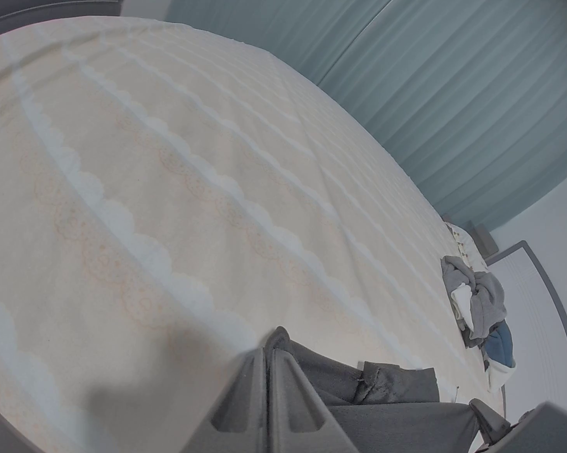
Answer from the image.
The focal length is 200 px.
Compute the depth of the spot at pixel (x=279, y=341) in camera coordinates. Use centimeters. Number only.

9.7

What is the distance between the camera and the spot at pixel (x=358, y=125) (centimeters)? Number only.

90.2

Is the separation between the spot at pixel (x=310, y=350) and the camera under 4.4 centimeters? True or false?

false

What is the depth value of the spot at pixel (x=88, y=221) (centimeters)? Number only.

7.4

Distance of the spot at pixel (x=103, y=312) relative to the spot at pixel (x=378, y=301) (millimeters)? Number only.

209

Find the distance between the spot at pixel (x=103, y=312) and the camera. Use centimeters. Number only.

5.9

